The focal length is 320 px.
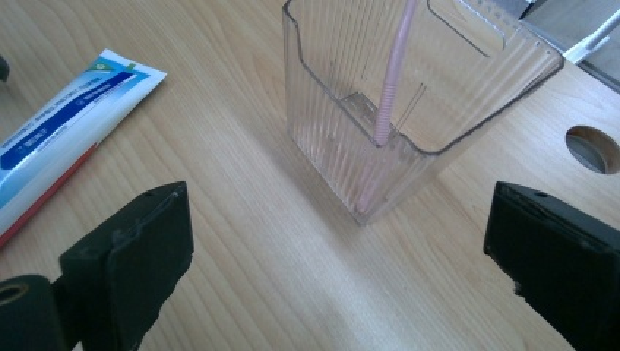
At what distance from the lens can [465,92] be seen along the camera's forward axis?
20.0cm

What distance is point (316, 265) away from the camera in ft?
0.680

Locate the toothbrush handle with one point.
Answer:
(391, 81)

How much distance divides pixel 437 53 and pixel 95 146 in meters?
0.242

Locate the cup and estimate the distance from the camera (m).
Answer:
(410,110), 0.246 m

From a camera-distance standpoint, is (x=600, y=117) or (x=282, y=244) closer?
(x=282, y=244)

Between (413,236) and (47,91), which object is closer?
(413,236)

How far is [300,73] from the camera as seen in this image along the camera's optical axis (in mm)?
178

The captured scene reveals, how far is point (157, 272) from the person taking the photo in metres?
0.072

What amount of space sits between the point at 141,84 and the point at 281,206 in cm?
14.6

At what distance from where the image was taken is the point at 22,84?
251 millimetres

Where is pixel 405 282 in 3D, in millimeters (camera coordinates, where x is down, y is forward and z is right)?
(71, 207, 63)

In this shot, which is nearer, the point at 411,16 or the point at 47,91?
the point at 411,16

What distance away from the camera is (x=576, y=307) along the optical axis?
0.065m

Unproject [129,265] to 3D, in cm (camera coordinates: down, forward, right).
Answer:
(1.8, 6.2, -3.6)

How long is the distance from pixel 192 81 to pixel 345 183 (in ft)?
0.530

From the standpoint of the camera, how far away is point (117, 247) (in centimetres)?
6.0

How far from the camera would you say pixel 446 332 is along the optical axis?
196 millimetres

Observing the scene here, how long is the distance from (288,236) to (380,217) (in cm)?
6.6
